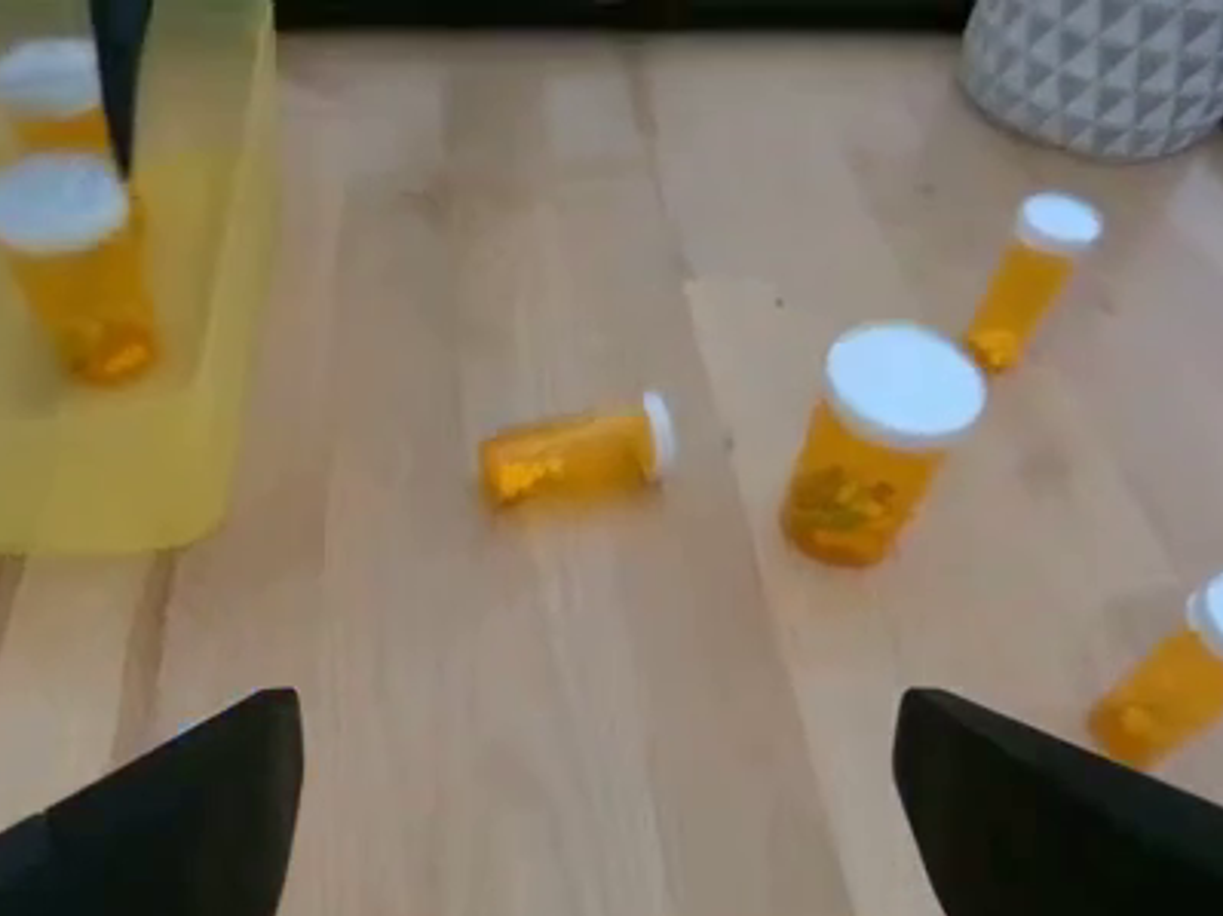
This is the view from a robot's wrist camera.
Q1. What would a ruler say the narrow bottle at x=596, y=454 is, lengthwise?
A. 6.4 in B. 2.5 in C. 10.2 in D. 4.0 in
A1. B. 2.5 in

